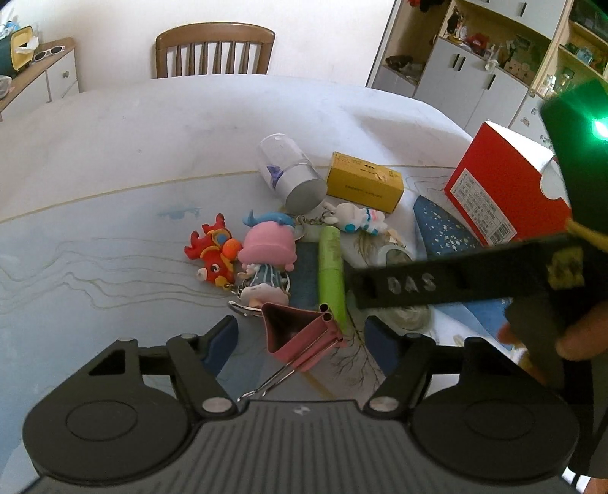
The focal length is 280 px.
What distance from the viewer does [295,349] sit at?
12.4 cm

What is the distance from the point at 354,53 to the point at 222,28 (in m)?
0.60

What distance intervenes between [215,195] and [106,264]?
107mm

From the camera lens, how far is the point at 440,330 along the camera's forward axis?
19.3cm

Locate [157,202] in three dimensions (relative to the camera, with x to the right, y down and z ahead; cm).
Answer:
(-11.9, -4.2, 21.1)

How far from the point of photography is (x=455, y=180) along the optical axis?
297mm

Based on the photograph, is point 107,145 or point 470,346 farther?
point 107,145

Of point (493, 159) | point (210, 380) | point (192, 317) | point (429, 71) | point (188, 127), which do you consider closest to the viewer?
point (210, 380)

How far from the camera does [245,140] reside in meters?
0.29

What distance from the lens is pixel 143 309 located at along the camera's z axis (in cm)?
15.6

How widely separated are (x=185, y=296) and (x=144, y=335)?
0.123 ft

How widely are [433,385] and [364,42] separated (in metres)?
1.34

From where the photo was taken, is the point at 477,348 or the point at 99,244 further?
the point at 99,244

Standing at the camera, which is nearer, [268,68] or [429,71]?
[268,68]

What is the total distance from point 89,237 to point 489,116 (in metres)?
2.33

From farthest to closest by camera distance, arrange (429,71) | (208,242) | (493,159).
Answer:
(429,71)
(493,159)
(208,242)

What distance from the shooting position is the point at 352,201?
0.26 meters

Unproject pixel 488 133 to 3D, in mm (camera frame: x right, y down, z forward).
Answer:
(202, -128, 238)

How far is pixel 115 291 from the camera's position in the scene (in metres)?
0.16

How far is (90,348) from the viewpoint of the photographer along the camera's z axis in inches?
5.11

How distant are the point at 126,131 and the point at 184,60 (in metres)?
0.80

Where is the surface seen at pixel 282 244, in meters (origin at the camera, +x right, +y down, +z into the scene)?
(-0.012, -0.005, 0.178)

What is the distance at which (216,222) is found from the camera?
0.20 m
